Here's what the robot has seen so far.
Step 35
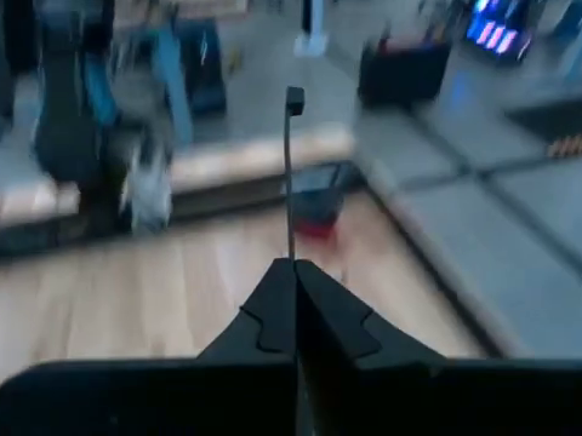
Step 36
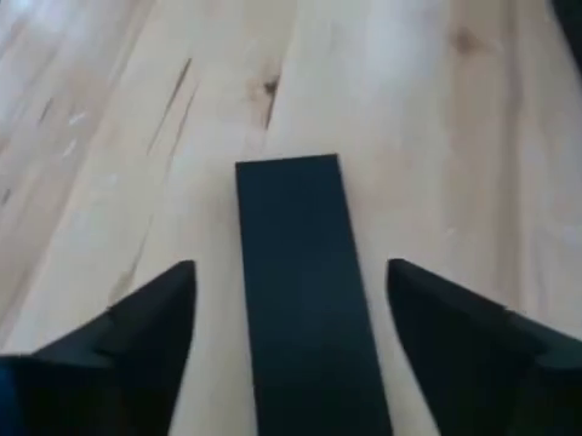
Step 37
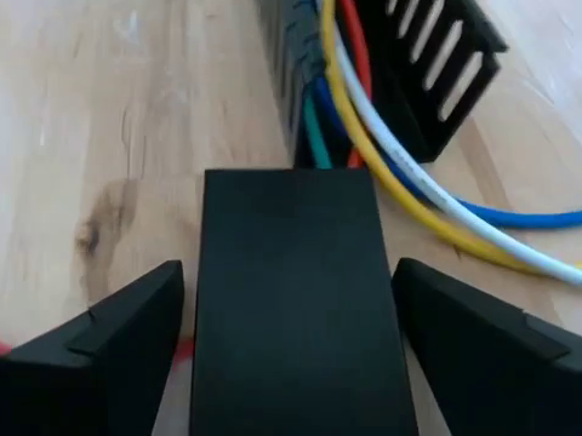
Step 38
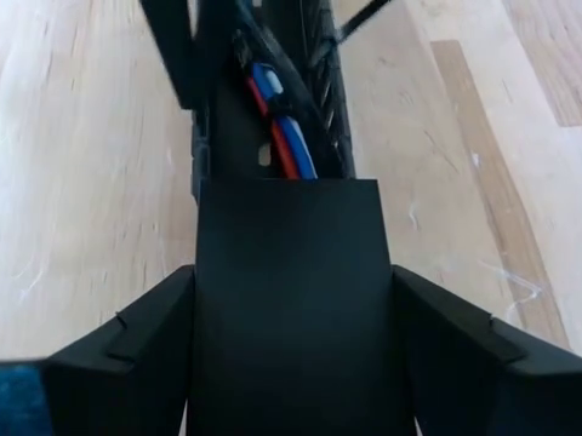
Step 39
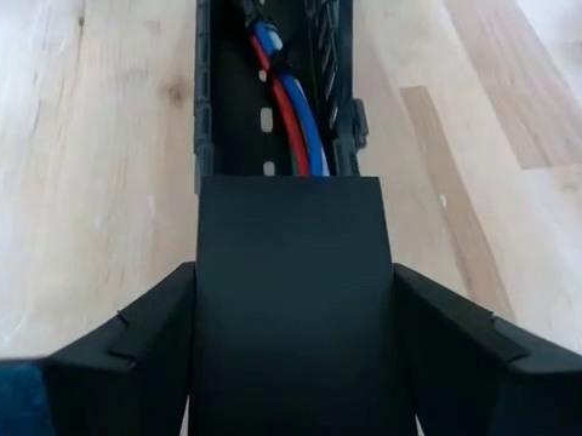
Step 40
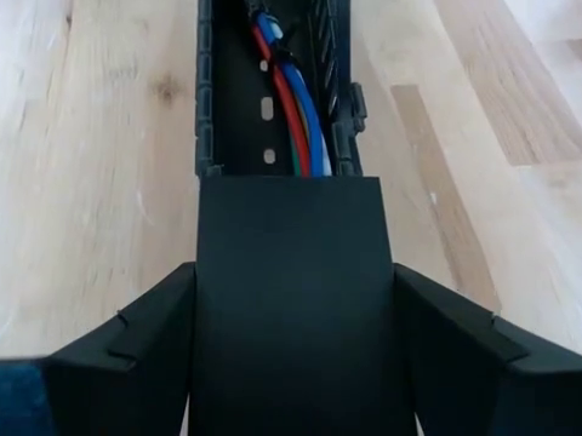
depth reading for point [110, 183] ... 18 centimeters
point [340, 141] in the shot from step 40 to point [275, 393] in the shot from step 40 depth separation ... 5 centimeters
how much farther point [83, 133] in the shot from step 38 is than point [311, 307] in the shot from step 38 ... 8 centimeters
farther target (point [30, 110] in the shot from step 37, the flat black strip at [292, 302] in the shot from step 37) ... Point [30, 110] in the shot from step 37
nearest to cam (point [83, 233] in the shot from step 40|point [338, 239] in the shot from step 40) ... Point [338, 239] in the shot from step 40
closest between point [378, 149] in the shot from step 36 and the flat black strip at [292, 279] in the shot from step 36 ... The flat black strip at [292, 279] in the shot from step 36
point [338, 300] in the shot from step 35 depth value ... 8 centimeters
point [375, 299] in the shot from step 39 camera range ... 10 centimeters
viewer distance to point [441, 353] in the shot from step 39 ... 8 centimeters
